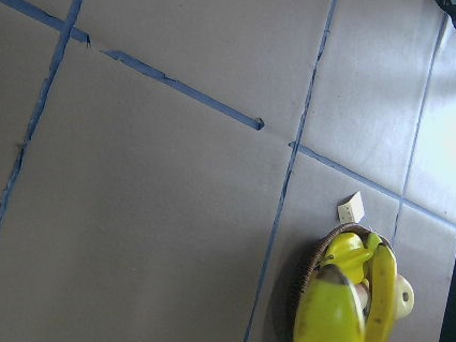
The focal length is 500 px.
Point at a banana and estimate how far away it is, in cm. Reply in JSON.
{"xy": [331, 323], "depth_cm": 64.4}
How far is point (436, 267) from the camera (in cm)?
111.8
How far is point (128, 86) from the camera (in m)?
0.489
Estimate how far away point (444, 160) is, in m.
1.104
